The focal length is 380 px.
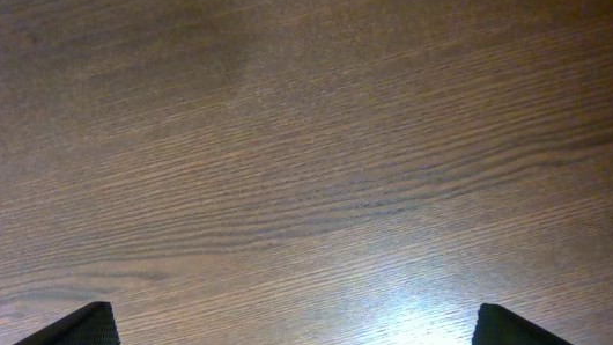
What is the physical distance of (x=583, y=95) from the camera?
0.248 meters

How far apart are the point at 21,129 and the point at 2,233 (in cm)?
6.8

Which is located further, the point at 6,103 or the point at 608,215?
the point at 608,215

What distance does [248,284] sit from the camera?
0.786ft

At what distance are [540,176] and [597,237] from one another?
0.186ft

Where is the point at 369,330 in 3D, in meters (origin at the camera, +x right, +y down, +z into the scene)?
(0.041, 0.104, 0.245)

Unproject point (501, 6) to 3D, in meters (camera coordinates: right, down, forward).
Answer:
(0.123, -0.105, 0.244)

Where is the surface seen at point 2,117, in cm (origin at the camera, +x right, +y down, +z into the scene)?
(-19.2, -3.5, 22.8)

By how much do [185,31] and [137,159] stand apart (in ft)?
0.280

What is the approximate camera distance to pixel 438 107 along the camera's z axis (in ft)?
0.798

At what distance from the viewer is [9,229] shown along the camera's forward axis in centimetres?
23.0

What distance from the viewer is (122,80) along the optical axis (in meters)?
0.232

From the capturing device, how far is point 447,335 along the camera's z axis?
0.813ft

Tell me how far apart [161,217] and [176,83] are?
0.085 m

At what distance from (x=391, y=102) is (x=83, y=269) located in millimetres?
224

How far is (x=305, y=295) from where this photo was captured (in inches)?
9.52

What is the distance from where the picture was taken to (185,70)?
23.4 cm

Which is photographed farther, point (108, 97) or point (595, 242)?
point (595, 242)

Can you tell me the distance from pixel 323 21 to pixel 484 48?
4.08 inches

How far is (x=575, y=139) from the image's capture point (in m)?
0.249
